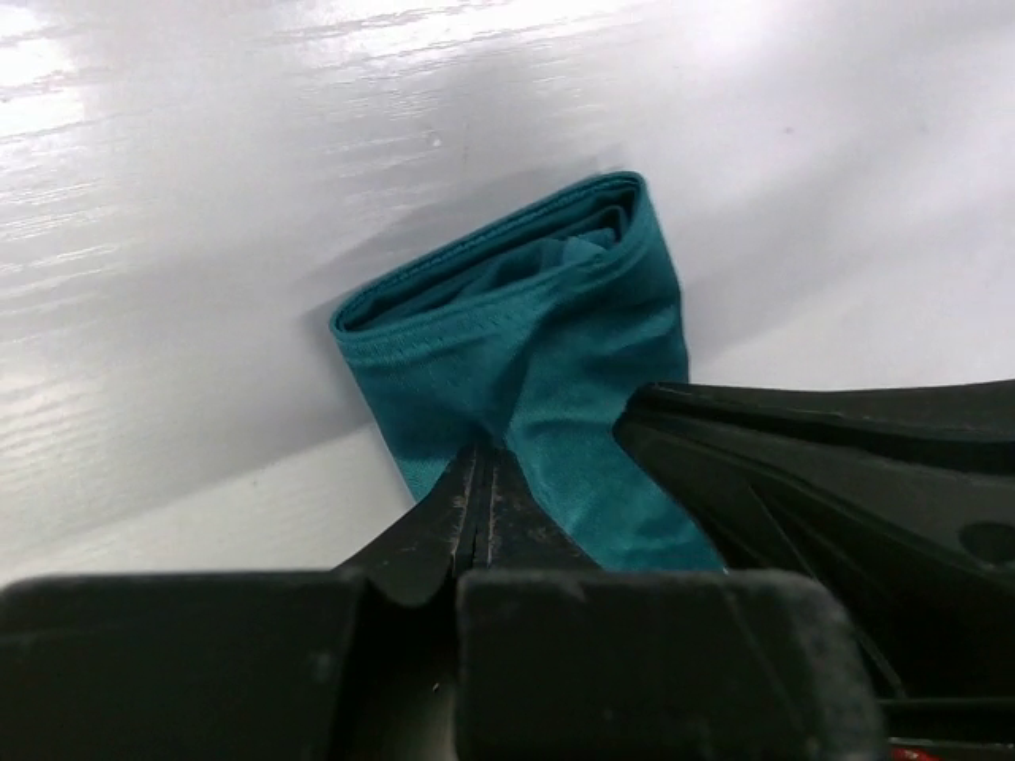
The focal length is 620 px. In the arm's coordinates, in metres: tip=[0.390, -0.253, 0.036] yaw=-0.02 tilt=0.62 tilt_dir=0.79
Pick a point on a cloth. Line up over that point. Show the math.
Cloth: at (516, 336)
Where the gripper would land: (470, 436)
Offset right in the image ≈ 0.011 m
Offset up in the image ≈ 0.026 m
Image right, in the arm's axes = (cos(yaw), sin(yaw)) = (cos(-0.02), sin(-0.02)) = (1.000, -0.020)
Image up, in the arm's axes = (-sin(yaw), cos(yaw)) = (0.020, 1.000)
Move = offset right × image right + offset up × image up = 0.011 × (1.000, -0.020) + 0.026 × (0.020, 1.000) = (0.012, 0.026) m
New position = tip + move = (0.390, -0.253) + (0.012, 0.026) = (0.402, -0.227) m
Distance to move = √(0.012² + 0.026²) = 0.029 m
Lined up already (within 0.02 m)? 0.029 ≥ 0.02, so no
